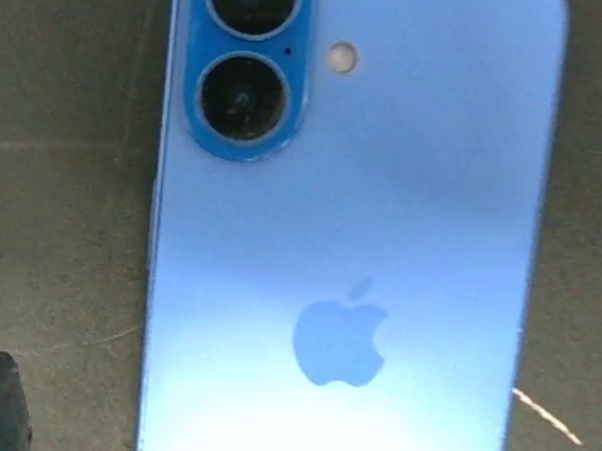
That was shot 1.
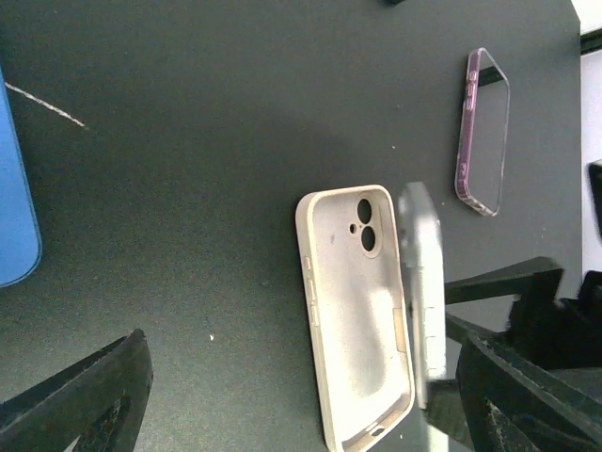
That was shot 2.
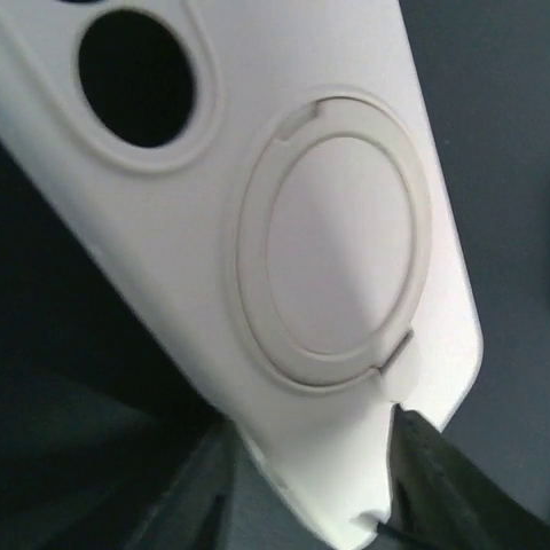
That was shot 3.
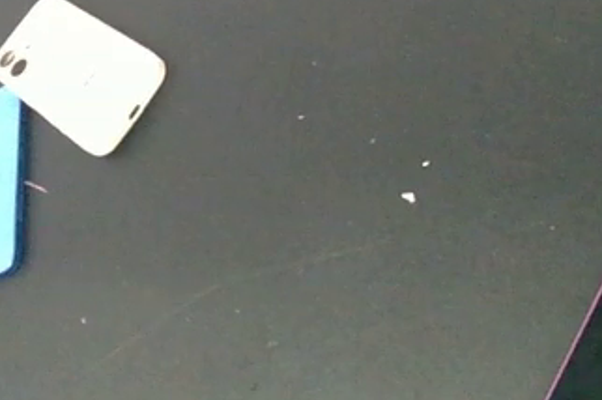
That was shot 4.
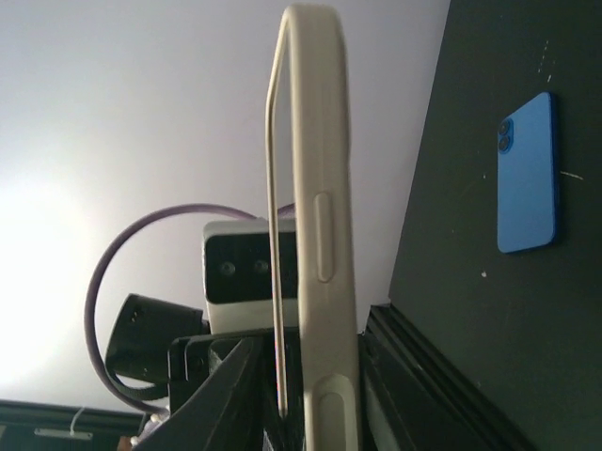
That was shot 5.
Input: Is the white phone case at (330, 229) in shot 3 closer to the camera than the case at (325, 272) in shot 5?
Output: no
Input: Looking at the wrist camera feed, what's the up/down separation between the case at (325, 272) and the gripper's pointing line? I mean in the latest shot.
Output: 3.7 cm up
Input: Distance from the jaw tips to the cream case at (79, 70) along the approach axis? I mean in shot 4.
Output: 38.8 cm
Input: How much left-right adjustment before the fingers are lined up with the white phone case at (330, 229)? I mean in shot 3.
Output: 0.4 cm right
